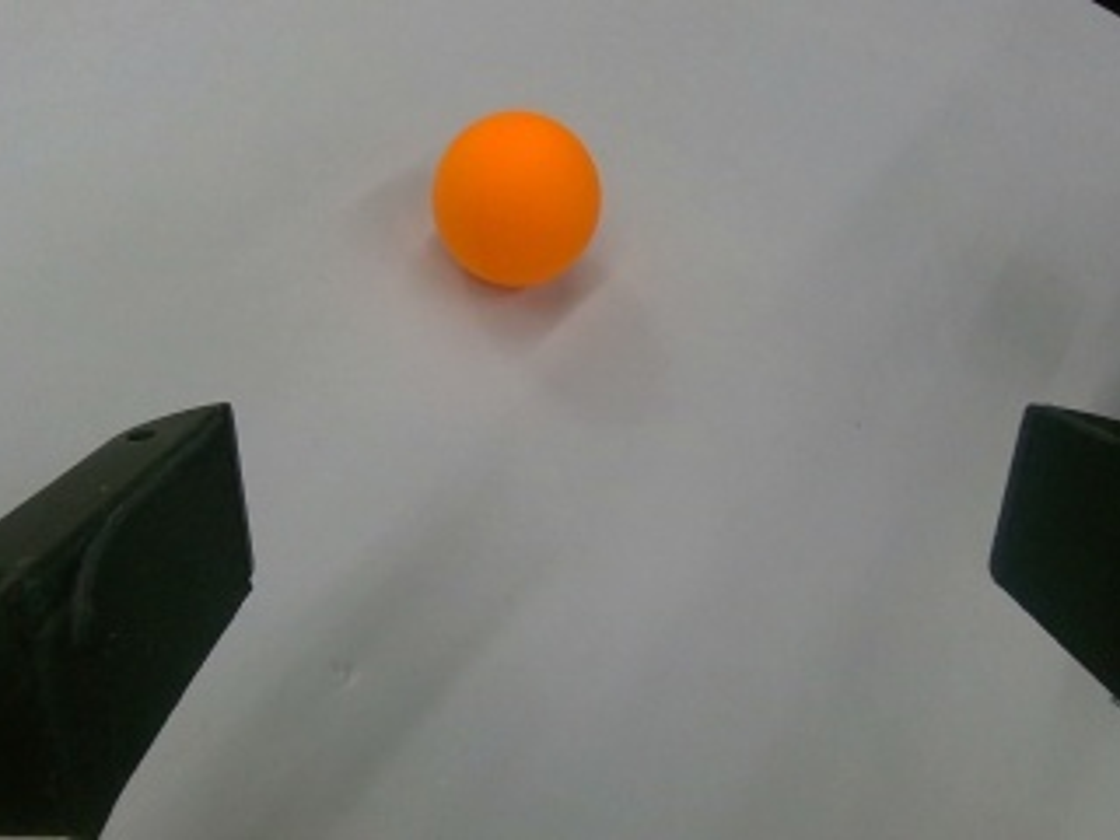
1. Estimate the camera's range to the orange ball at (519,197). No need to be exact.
around 17 centimeters
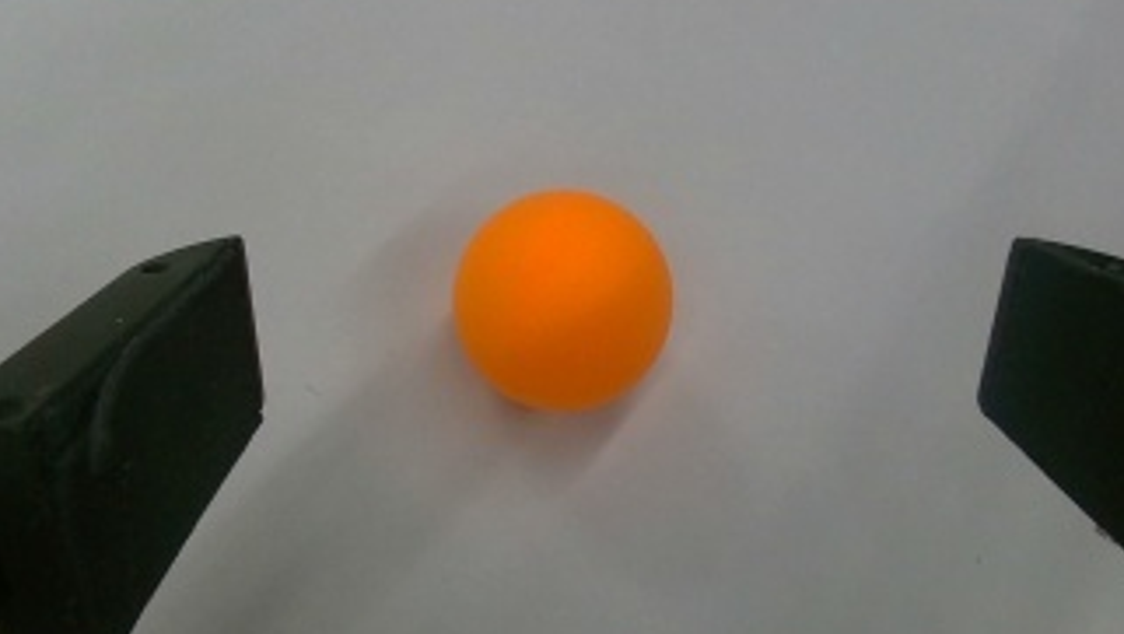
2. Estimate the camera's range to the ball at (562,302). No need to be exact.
around 13 centimeters
